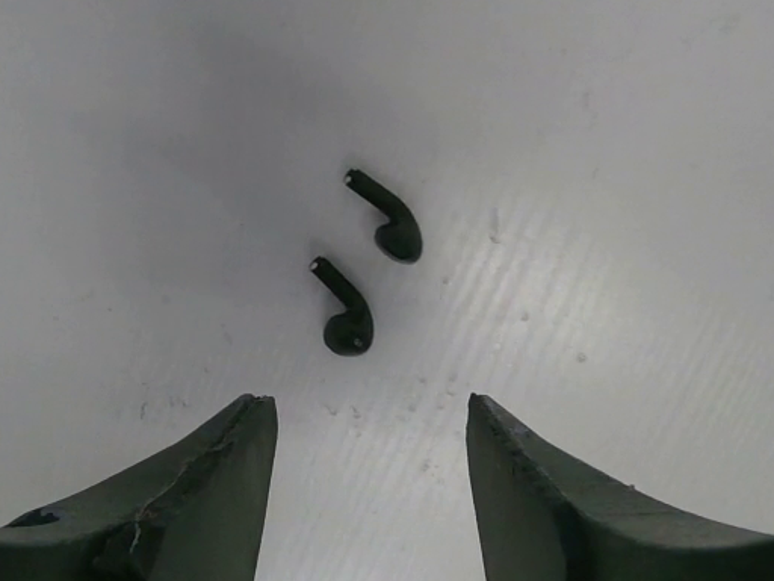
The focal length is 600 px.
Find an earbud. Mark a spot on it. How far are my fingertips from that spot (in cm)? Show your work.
Where the fingertips would meet: at (368, 406), depth ≈ 14.9 cm
Earbud: at (348, 332), depth ≈ 18.6 cm
Forward = object depth − fingertip depth = 18.6 − 14.9 = 3.7 cm
Right of the fingertips ≈ -0.6 cm
Down from the fingertips ≈ -1.9 cm
Straight-line distance = √(forward² + right² + down²) = √(3.7² + (-0.6)² + (-1.9)²) = 4.2 cm
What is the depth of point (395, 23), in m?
0.165
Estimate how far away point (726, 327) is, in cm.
19.8
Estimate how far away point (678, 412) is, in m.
0.207
